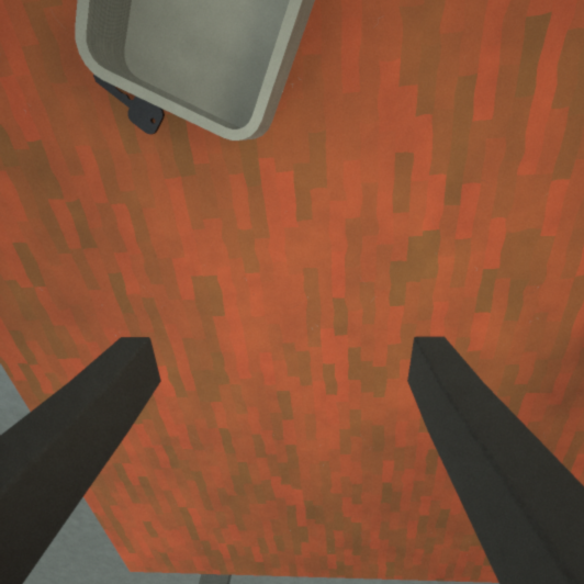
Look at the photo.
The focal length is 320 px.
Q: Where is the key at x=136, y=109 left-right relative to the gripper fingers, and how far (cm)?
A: Left by 12.6 cm
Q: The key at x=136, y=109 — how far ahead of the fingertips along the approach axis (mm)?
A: About 194 mm
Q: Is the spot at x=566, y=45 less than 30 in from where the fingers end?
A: Yes
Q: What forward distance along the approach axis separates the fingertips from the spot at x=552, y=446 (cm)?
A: About 19.2 cm
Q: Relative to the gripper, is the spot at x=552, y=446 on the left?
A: No
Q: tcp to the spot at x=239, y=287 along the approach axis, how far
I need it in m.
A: About 0.200 m
